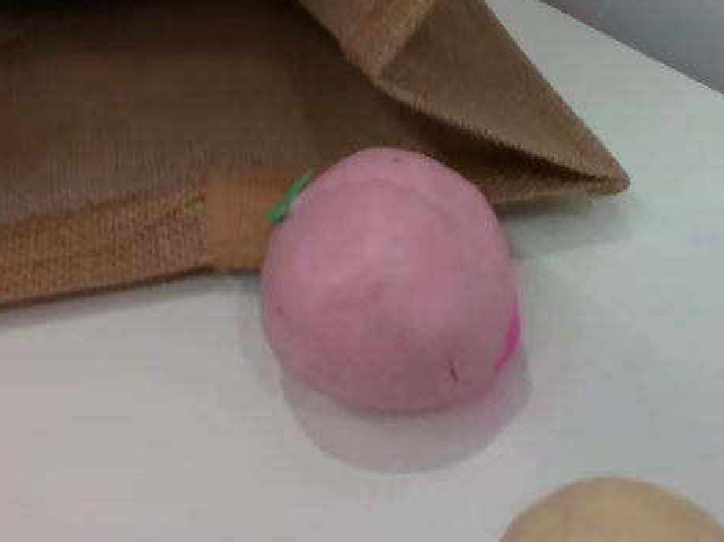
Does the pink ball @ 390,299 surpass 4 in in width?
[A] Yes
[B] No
B
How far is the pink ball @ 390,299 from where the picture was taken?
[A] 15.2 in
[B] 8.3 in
B
